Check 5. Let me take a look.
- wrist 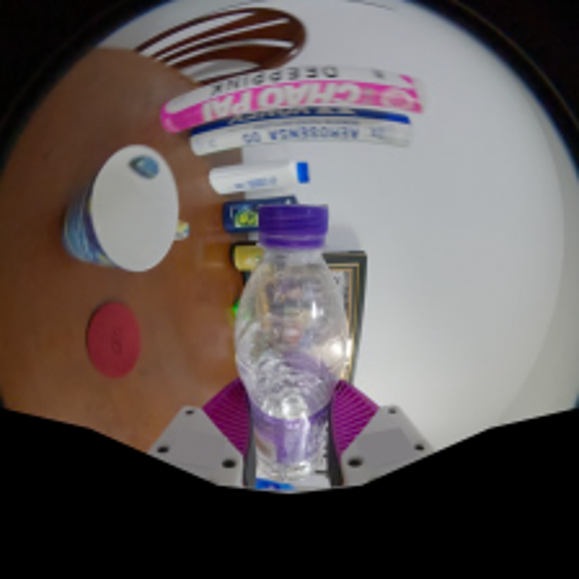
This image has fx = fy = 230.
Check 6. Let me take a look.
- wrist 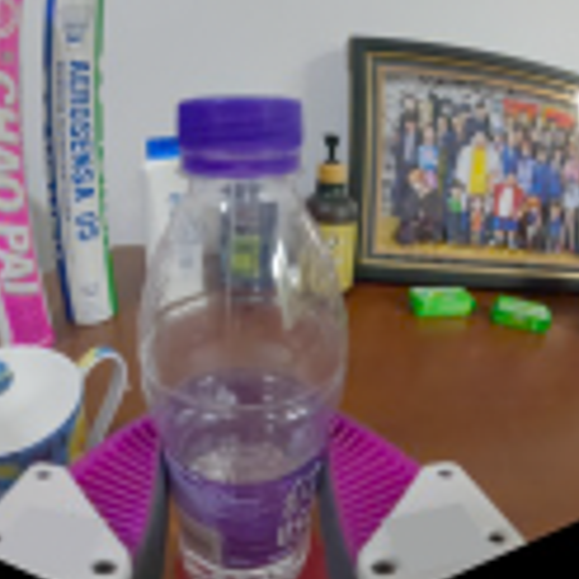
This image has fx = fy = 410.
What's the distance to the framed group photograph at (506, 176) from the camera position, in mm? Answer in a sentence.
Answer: From where the picture was taken, the framed group photograph at (506, 176) is about 524 mm away.
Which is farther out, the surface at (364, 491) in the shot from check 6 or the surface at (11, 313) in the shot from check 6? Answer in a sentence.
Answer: Depth comparison of the surface at (364, 491) in the shot from check 6 and the surface at (11, 313) in the shot from check 6: the farther is the surface at (11, 313) in the shot from check 6.
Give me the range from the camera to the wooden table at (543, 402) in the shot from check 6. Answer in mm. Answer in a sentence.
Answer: The estimated depth of the wooden table at (543, 402) in the shot from check 6 from the camera is 331 mm.
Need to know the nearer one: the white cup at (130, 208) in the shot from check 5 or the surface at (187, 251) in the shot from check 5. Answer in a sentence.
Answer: Depth-wise, of the white cup at (130, 208) in the shot from check 5 and the surface at (187, 251) in the shot from check 5, the nearer is the white cup at (130, 208) in the shot from check 5.
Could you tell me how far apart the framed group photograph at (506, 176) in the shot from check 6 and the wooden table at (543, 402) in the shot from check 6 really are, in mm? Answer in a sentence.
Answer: The distance from the framed group photograph at (506, 176) in the shot from check 6 to the wooden table at (543, 402) in the shot from check 6 is 339 mm.
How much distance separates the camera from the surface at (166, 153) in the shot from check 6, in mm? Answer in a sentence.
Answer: The camera sees the surface at (166, 153) in the shot from check 6 at a depth of 426 mm.
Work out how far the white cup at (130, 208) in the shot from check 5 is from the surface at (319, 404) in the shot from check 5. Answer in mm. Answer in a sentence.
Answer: The real-world distance between the white cup at (130, 208) in the shot from check 5 and the surface at (319, 404) in the shot from check 5 is approximately 188 mm.
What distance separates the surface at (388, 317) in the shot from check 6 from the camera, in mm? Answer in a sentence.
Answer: Seen from the camera, the surface at (388, 317) in the shot from check 6 lies at a depth of 492 mm.
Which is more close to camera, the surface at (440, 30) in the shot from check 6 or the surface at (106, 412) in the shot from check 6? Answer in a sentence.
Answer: Of the two, the surface at (440, 30) in the shot from check 6 and the surface at (106, 412) in the shot from check 6, the one nearest the camera is the surface at (106, 412) in the shot from check 6.
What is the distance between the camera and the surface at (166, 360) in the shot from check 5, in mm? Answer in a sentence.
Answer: The surface at (166, 360) in the shot from check 5 has a depth from the camera of 297 mm.
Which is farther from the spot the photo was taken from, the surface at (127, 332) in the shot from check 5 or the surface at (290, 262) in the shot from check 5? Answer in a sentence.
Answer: Seen from the camera, of the surface at (127, 332) in the shot from check 5 and the surface at (290, 262) in the shot from check 5 the further one is the surface at (127, 332) in the shot from check 5.
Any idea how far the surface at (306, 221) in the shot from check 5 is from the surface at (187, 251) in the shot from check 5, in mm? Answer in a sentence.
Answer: The straight-line distance between the surface at (306, 221) in the shot from check 5 and the surface at (187, 251) in the shot from check 5 is 331 mm.
